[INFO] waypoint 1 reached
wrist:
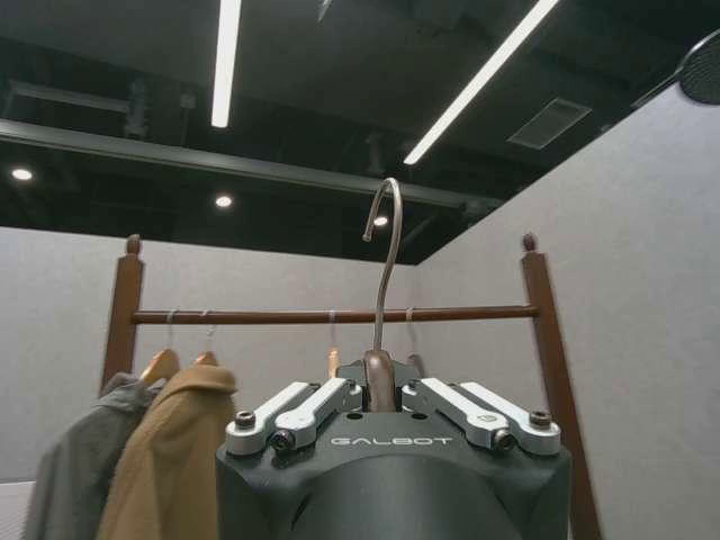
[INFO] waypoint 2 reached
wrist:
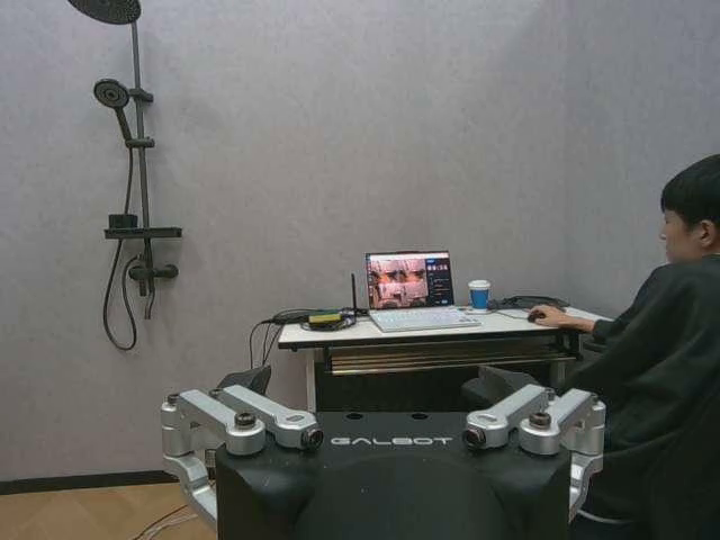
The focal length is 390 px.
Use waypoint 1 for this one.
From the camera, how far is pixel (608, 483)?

Estimated at 116.0 centimeters.

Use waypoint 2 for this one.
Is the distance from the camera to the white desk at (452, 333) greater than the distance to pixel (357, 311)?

No.

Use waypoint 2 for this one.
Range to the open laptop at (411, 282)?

About 151.3 centimeters.

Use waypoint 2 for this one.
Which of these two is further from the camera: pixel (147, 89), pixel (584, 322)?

Pixel (147, 89), by depth.

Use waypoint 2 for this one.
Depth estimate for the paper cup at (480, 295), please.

That's 153.8 centimeters.

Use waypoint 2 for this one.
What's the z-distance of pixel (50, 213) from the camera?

Depth: 152.4 centimeters.

